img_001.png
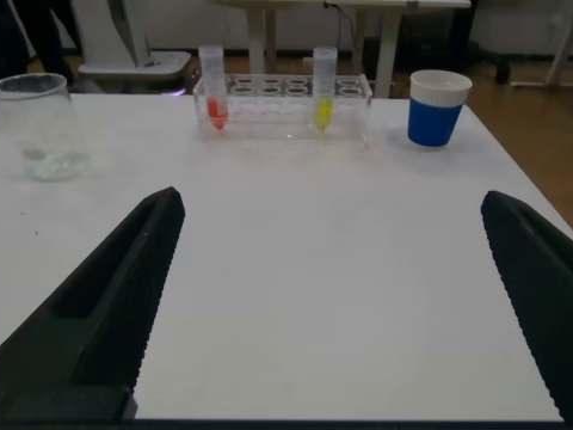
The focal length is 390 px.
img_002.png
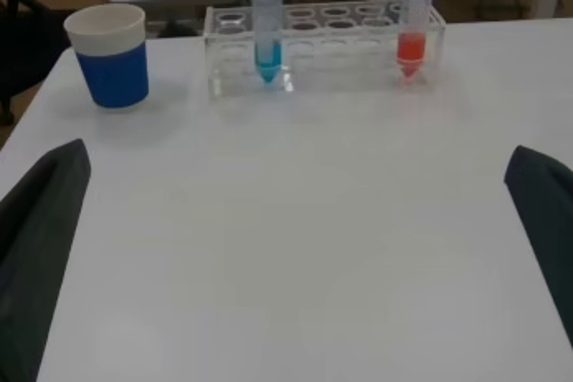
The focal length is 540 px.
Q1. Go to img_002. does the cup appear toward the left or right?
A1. left

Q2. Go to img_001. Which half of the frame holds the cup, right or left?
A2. right

